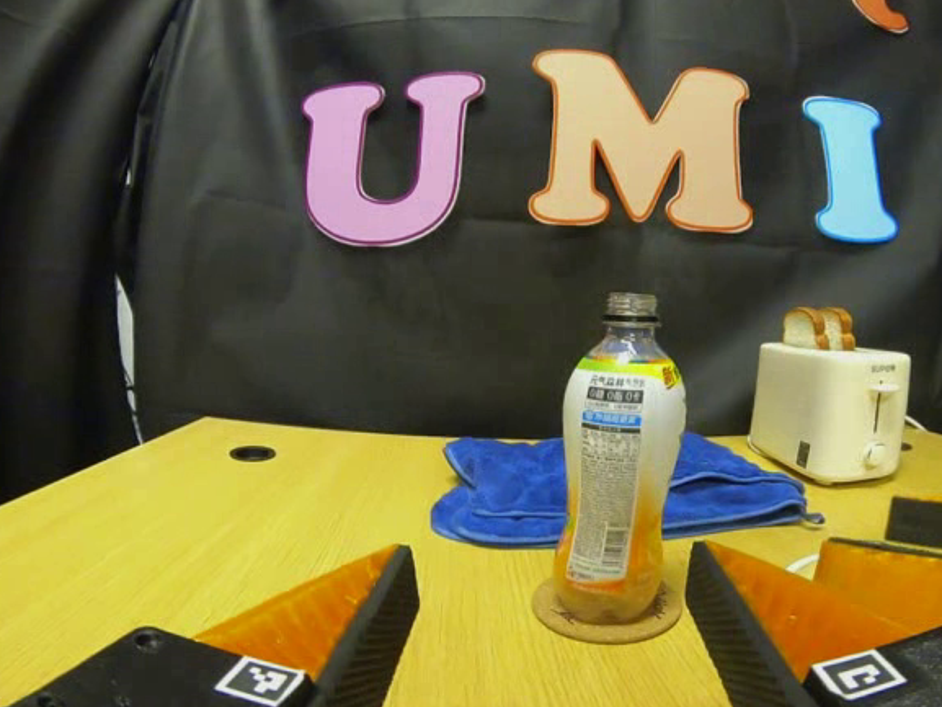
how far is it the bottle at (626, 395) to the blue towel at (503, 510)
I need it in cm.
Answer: Around 20.4 centimetres, point to point.
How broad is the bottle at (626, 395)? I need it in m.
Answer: Probably around 0.050 metres.
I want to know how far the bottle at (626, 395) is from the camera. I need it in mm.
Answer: 215 millimetres.
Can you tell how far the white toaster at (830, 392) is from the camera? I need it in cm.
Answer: About 47.1 centimetres.
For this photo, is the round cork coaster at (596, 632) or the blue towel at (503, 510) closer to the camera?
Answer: The round cork coaster is nearer the lens.
